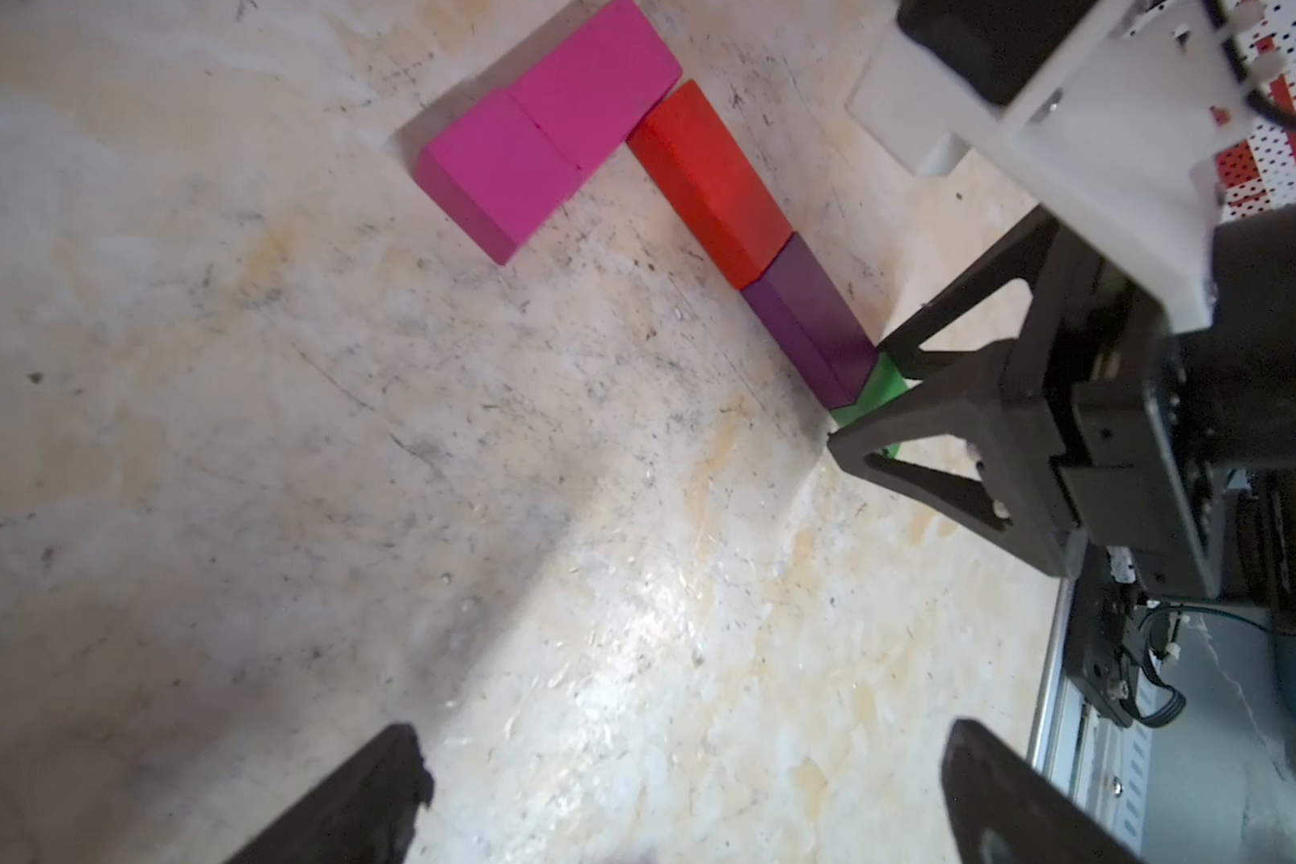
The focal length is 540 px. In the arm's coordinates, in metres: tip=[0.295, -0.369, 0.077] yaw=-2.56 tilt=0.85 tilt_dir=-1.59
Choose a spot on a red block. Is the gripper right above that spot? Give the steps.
Red block: at (683, 146)
Spot straight below the gripper: (550, 684)
Offset right in the picture: about 0.031 m
Offset up in the picture: about 0.154 m
Picture right, in the arm's axes = (cos(yaw), sin(yaw)) = (cos(-2.56), sin(-2.56)) = (-0.836, -0.549)
Picture up, in the arm's axes = (-sin(yaw), cos(yaw)) = (0.549, -0.836)
Move = offset right * picture right + offset up * picture up = 0.031 * (-0.836, -0.549) + 0.154 * (0.549, -0.836) = (0.059, -0.146) m
Goal = tip + move = (0.295, -0.369) + (0.059, -0.146) = (0.354, -0.515) m
Distance to move = sqrt(0.059^2 + (-0.146)^2) = 0.157 m
Lined up (within 0.02 m)? 0.157 >= 0.02, so no
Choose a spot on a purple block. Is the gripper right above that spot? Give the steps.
Purple block: at (802, 311)
Spot straight below the gripper: (550, 684)
Offset right in the picture: about 0.086 m
Offset up in the picture: about 0.115 m
Picture right, in the arm's axes = (cos(yaw), sin(yaw)) = (cos(-2.56), sin(-2.56)) = (-0.836, -0.549)
Picture up, in the arm's axes = (-sin(yaw), cos(yaw)) = (0.549, -0.836)
Move = offset right * picture right + offset up * picture up = 0.086 * (-0.836, -0.549) + 0.115 * (0.549, -0.836) = (-0.009, -0.143) m
Goal = tip + move = (0.295, -0.369) + (-0.009, -0.143) = (0.286, -0.512) m
Distance to move = sqrt((-0.009)^2 + (-0.143)^2) = 0.143 m
Lined up (within 0.02 m)? 0.143 >= 0.02, so no
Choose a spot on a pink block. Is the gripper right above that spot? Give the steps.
Pink block: at (592, 89)
Spot straight below the gripper: (550, 684)
Offset right in the picture: about -0.002 m
Offset up in the picture: about 0.157 m
Picture right, in the arm's axes = (cos(yaw), sin(yaw)) = (cos(-2.56), sin(-2.56)) = (-0.836, -0.549)
Picture up, in the arm's axes = (-sin(yaw), cos(yaw)) = (0.549, -0.836)
Move = offset right * picture right + offset up * picture up = -0.002 * (-0.836, -0.549) + 0.157 * (0.549, -0.836) = (0.088, -0.130) m
Goal = tip + move = (0.295, -0.369) + (0.088, -0.130) = (0.383, -0.499) m
Distance to move = sqrt(0.088^2 + (-0.130)^2) = 0.157 m
Lined up (within 0.02 m)? 0.157 >= 0.02, so no
